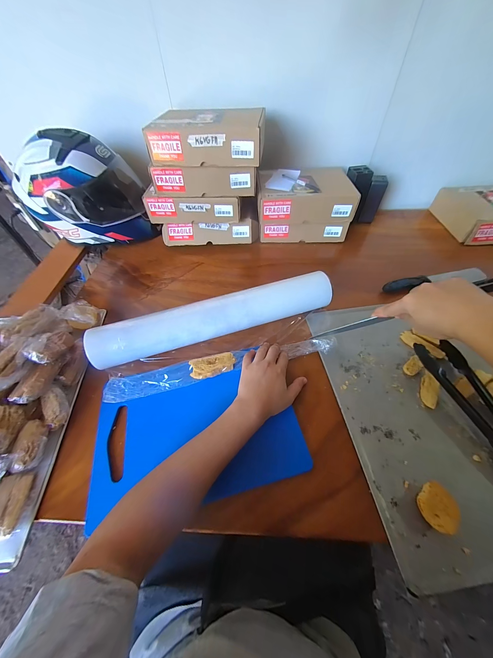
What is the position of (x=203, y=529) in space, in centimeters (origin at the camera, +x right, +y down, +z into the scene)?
(-5.8, 26.8, 30.1)

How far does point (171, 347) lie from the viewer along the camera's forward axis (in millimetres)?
456

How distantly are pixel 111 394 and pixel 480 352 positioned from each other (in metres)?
0.532

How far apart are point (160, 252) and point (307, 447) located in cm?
64.9

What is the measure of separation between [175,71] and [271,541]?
113.2 centimetres

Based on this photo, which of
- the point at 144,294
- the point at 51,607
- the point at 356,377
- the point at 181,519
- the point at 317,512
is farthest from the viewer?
the point at 144,294

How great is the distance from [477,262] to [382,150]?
0.483 metres

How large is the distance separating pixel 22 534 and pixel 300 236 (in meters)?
0.840

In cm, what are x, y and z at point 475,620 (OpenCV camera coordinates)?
(74.2, 94.7, 73.3)

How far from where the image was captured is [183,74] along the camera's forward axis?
0.624 meters

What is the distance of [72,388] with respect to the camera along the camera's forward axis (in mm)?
432

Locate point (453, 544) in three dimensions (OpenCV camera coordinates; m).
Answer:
(0.272, 0.282, 0.297)

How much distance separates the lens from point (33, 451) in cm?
35.4

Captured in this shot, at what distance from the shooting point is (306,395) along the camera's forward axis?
42.2 cm

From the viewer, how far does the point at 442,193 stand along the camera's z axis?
746 mm

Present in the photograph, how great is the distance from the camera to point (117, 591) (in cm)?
20.5

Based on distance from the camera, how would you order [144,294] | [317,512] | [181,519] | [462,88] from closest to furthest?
[181,519]
[317,512]
[144,294]
[462,88]

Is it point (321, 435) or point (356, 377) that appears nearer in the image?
point (321, 435)

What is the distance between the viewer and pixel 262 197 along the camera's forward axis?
59.4 cm

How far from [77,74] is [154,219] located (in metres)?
0.651

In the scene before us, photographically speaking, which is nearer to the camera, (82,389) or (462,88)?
(82,389)

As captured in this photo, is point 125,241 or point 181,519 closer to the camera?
point 181,519

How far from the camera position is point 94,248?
2.646 ft
